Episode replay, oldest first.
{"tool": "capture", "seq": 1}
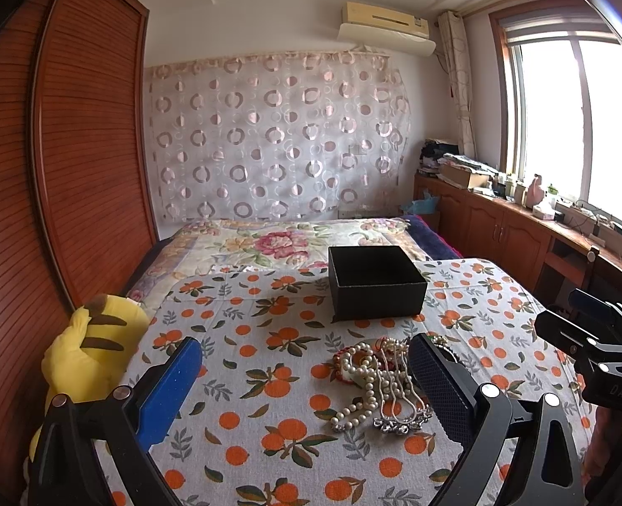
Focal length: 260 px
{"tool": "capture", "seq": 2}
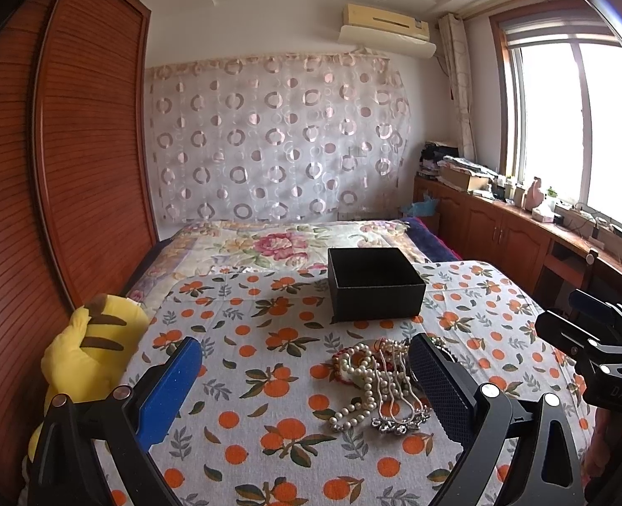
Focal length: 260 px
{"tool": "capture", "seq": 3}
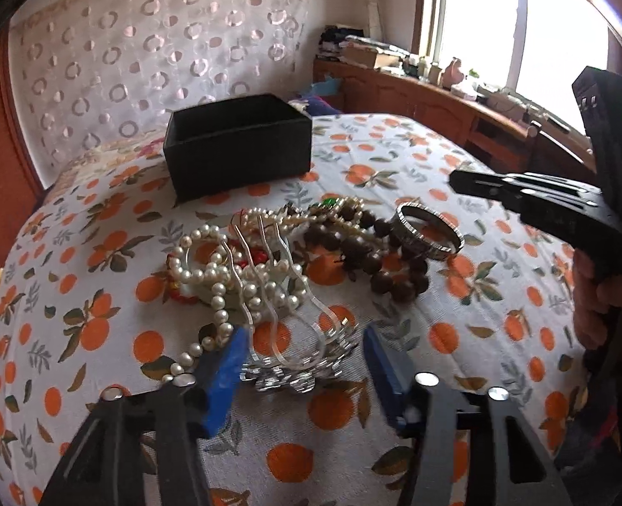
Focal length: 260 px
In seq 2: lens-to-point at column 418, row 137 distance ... 7 feet
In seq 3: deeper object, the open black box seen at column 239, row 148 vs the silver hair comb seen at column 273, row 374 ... the open black box
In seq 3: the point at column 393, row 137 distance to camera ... 1 foot
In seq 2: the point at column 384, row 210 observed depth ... 8 feet
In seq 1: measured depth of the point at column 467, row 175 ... 5 feet
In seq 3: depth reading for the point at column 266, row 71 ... 6 feet
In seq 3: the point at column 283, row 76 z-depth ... 6 feet
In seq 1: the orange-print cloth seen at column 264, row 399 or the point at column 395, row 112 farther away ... the point at column 395, row 112
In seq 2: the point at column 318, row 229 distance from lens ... 5 feet
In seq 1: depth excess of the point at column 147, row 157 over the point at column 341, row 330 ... 5 feet
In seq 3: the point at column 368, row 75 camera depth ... 5 feet
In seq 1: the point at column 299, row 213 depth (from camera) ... 8 feet
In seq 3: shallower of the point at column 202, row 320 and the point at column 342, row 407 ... the point at column 342, row 407
